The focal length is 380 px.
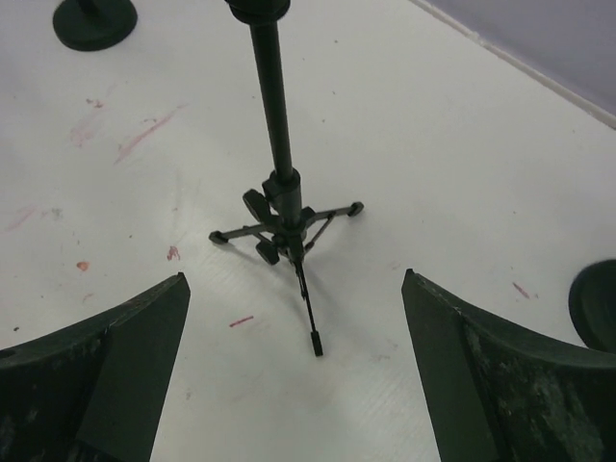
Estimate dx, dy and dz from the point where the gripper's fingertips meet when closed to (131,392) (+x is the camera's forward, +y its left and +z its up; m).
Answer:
(-0.048, 0.042, -0.023)

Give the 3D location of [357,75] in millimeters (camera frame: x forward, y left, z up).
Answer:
(480, -60, 201)

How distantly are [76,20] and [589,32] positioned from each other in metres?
0.638

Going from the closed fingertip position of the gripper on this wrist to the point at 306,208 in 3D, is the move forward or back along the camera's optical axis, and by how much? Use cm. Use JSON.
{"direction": "forward", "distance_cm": 15.6}

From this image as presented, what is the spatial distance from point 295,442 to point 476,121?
40.0 centimetres

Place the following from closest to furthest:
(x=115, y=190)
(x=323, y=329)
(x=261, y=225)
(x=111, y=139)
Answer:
(x=261, y=225), (x=323, y=329), (x=115, y=190), (x=111, y=139)

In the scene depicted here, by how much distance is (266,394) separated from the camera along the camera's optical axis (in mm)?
336

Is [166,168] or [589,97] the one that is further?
[589,97]

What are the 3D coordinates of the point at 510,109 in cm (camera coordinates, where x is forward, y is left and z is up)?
(45.8, -24.5, 15.1)

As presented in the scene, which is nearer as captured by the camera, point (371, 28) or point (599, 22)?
point (599, 22)

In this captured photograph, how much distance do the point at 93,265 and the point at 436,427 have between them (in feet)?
1.240

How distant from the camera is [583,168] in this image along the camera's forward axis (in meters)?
0.425

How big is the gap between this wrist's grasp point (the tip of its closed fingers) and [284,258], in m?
0.238

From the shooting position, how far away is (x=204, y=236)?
1.301 ft

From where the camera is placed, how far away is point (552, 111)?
0.457 meters

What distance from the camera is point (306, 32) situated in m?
0.511

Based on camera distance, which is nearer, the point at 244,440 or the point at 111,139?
the point at 244,440

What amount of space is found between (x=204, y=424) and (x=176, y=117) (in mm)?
341

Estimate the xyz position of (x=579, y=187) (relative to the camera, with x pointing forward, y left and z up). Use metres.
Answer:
(0.416, -0.300, 0.051)

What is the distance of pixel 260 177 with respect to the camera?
423 millimetres

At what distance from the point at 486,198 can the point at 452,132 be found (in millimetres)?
92

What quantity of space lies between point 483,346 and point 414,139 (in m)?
0.393

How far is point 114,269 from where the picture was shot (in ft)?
1.256

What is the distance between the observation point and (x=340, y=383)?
0.339 metres

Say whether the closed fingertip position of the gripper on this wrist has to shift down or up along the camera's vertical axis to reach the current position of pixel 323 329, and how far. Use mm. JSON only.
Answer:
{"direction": "down", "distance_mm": 72}

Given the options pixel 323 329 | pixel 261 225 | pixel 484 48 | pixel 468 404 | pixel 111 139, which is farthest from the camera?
pixel 484 48

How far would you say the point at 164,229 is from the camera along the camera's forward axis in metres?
0.400
